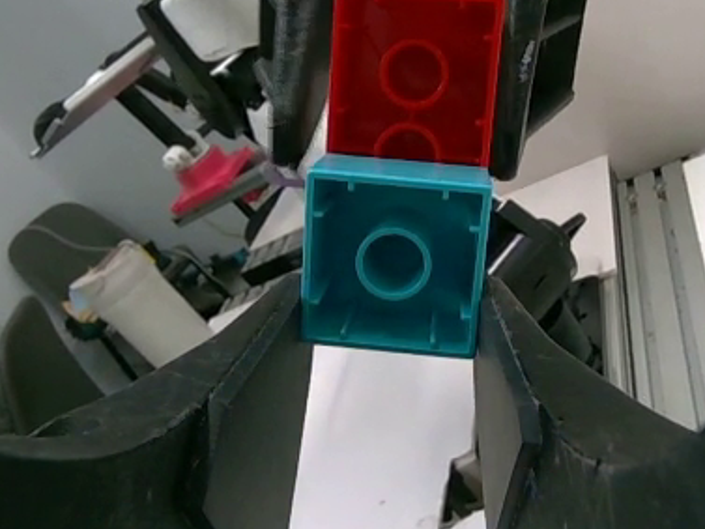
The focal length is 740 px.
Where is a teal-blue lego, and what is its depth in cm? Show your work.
Pixel: (397, 227)
Edge pixels: (385, 348), (401, 162)
Size in pixels = √((401 − 385)² + (348 − 162)²) = 187 px
Real size ≈ 3.3 cm
Depth = focal length × real size ÷ size in pixels = 740 × 3.3 ÷ 187 = 13.1 cm
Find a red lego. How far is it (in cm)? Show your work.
Pixel: (414, 71)
Edge pixels: (331, 68), (497, 81)
Size in pixels = √((497 − 331)² + (81 − 68)²) = 167 px
Real size ≈ 3.2 cm
Depth = focal length × real size ÷ size in pixels = 740 × 3.2 ÷ 167 = 14.2 cm
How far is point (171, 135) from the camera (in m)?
1.447
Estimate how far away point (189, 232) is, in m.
2.768
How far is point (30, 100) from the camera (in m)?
2.502
